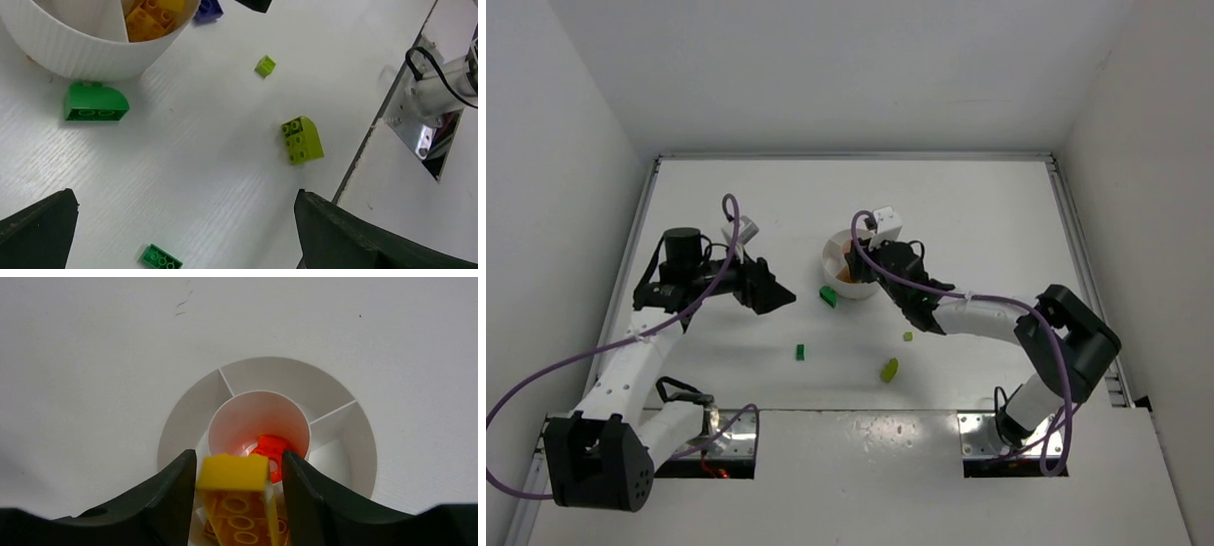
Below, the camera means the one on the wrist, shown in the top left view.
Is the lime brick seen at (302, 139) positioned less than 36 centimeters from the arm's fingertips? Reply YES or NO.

YES

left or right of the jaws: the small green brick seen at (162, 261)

Left, I think.

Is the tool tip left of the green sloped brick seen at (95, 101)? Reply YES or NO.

NO

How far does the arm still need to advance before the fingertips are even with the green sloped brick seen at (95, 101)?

5.7 inches.

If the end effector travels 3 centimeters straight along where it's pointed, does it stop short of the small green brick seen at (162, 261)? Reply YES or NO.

YES

